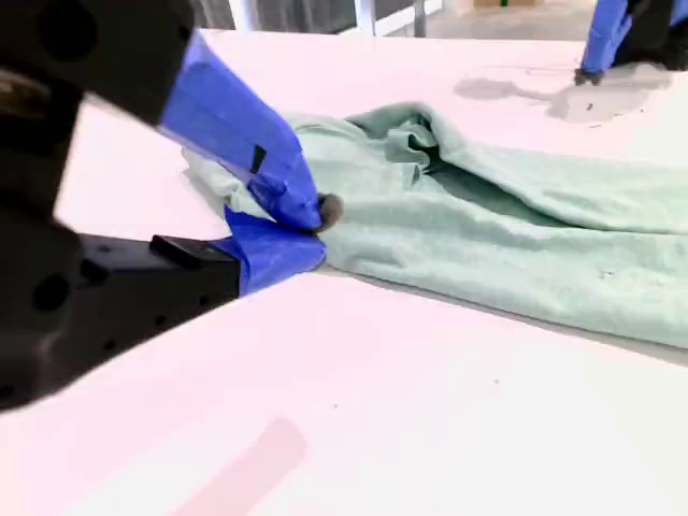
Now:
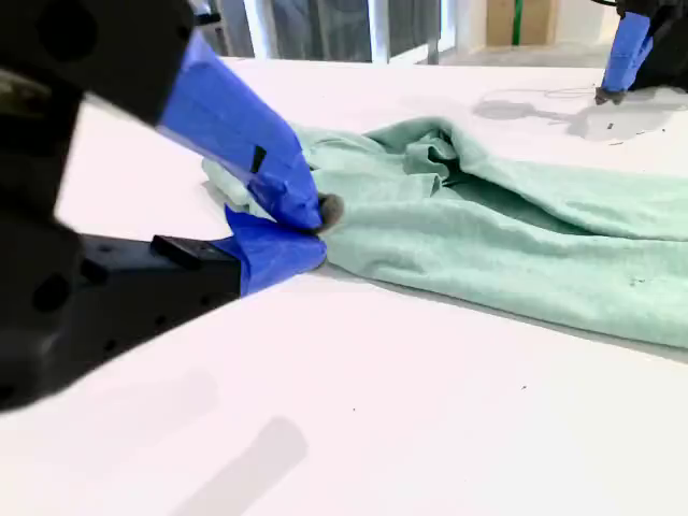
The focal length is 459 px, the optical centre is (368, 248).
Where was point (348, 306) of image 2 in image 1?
[334, 303]
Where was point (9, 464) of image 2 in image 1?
out of view
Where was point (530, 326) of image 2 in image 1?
[506, 320]
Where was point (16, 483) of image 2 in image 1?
out of view
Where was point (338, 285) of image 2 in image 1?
[323, 281]
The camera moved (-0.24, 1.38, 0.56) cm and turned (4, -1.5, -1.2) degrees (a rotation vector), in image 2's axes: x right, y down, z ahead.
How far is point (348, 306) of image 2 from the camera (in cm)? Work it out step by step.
In image 1: (334, 303)
Lens distortion: small
Corrected for the turn = (334, 303) rotated by (-4, 1.5, 1.2) degrees = (344, 335)
Shift in y = 335 - 306 = 29 px
Pixels from centre = 335 - 248 = 87 px
Depth = (focal length · move down - pixels from centre · move ahead) / shift = (459 · 1.38 - 87 · 0.56) / 29 = (633.42 - 48.72) / 29 = 584.7 / 29 = 20.2 cm
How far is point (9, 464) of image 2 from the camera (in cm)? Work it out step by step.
In image 1: out of view, so can't triangulate
Depth ≈ 14.3 cm
